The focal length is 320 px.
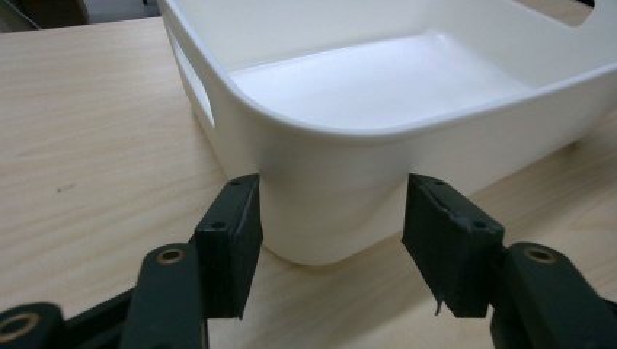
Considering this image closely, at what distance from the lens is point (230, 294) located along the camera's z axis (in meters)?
0.072

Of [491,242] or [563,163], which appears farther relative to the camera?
[563,163]

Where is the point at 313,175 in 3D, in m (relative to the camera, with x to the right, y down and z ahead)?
(0.001, 0.000, 0.091)

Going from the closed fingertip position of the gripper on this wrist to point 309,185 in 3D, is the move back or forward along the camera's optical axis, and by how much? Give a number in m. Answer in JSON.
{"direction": "back", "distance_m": 0.019}

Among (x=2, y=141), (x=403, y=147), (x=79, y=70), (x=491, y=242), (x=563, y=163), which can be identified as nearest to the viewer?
(x=491, y=242)

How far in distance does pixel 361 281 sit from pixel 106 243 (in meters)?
0.127

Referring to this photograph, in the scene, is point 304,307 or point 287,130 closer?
point 287,130

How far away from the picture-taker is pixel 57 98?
0.223 meters

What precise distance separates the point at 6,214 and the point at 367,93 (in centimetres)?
23.5

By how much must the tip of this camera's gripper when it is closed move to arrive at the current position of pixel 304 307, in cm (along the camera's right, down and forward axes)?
(-1.1, 5.3, 3.0)

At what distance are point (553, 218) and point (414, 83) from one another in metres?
0.140

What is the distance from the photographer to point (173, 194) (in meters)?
0.178

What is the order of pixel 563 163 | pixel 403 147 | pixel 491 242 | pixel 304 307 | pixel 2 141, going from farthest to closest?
1. pixel 563 163
2. pixel 2 141
3. pixel 304 307
4. pixel 403 147
5. pixel 491 242

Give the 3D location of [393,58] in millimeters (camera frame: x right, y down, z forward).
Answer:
(77, -105, 284)

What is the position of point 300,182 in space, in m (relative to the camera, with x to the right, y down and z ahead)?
(-0.002, 0.002, 0.094)

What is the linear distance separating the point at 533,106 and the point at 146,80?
0.252 metres

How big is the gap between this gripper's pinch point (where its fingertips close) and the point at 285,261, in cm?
6.0

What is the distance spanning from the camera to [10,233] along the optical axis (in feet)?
0.509

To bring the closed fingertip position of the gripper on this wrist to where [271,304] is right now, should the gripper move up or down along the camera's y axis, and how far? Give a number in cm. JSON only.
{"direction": "down", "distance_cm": 5.2}

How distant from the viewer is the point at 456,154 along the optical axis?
115 millimetres

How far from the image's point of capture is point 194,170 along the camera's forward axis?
0.624 ft

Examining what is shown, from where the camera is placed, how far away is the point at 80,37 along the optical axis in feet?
0.920

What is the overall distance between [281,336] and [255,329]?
0.039 feet

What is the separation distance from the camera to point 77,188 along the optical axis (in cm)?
17.5

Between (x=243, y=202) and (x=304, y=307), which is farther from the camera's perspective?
(x=304, y=307)

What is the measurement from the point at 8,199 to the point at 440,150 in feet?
0.703

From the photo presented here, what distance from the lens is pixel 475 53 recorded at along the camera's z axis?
30.3cm
